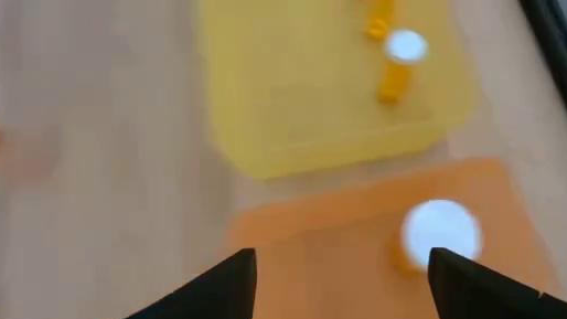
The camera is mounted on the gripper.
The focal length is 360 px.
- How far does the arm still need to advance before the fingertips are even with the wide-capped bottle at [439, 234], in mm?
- Roughly 98 mm ahead of the tips.
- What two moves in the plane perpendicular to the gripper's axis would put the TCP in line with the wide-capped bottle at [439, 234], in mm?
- It's 69 mm right and 39 mm down.
